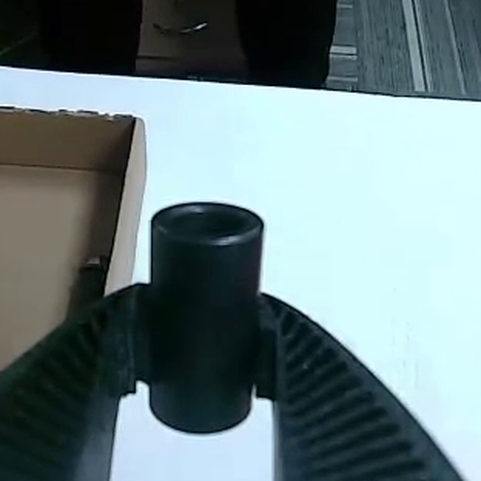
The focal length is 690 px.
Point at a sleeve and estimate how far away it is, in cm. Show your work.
Pixel: (208, 256)
Edge pixels: (147, 317), (260, 319)
Apparent size = sqrt((260 - 147)**2 + (319 - 317)**2) = 113 px
Physical size ~ 2.3 cm
Distance from the camera = focal length * physical size / apparent size = 690 * 2.3 / 113 = 14.0 cm
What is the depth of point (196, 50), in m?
1.257
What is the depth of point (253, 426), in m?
0.341
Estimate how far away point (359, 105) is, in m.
0.455
